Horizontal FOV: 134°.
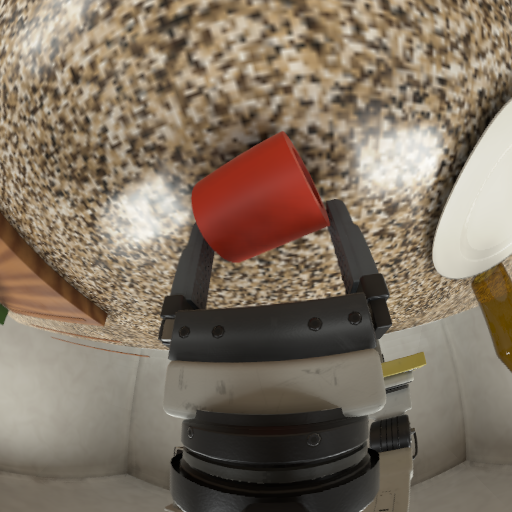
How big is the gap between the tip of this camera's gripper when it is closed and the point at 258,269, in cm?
8.1

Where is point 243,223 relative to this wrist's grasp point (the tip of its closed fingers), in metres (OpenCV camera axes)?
(-0.012, 0.008, -0.037)

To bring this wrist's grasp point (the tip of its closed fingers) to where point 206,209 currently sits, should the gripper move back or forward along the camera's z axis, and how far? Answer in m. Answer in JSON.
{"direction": "back", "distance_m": 0.033}

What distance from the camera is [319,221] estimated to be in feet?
0.293

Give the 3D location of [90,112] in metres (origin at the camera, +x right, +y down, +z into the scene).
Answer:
(-0.100, -0.087, 0.084)

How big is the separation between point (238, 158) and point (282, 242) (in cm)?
4.5

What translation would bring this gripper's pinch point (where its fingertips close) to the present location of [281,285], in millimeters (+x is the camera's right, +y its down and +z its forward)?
(19, 53, 94)

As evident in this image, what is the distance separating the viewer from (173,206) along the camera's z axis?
145 millimetres

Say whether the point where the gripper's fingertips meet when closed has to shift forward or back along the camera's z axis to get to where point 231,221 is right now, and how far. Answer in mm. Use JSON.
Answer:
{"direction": "back", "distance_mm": 36}

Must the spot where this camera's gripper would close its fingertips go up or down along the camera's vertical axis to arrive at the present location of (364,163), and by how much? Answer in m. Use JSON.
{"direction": "up", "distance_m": 0.036}

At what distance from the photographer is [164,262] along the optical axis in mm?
195

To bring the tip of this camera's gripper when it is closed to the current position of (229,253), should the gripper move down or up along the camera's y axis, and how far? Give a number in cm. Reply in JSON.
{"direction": "down", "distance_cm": 2.1}

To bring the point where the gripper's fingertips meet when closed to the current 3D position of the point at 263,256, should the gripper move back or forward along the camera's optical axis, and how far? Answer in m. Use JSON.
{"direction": "forward", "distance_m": 0.059}

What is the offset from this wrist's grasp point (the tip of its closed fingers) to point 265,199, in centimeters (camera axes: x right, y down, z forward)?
(-0.3, 0.0, -4.4)

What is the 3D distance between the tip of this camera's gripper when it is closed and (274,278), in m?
0.096

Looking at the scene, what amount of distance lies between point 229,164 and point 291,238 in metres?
0.045

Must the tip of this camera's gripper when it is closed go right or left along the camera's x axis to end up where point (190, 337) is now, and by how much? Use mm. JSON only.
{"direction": "left", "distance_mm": 30}

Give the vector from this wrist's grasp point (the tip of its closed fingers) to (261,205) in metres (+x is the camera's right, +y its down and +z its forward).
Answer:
(-0.005, 0.002, -0.042)

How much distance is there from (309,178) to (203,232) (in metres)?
0.066

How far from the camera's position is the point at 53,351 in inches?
79.54
